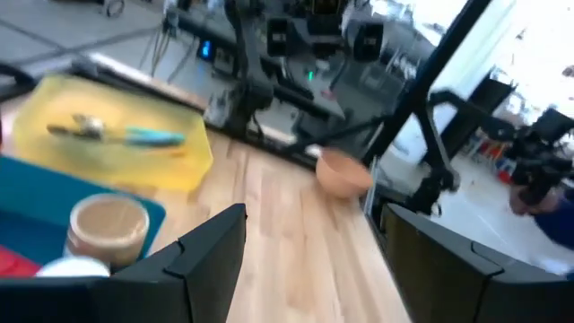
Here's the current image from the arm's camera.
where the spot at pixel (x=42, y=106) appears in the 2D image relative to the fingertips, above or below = above
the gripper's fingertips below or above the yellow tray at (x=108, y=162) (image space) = below
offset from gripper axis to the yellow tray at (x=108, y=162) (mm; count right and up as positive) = [-270, -84]
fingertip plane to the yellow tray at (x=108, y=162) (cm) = 29
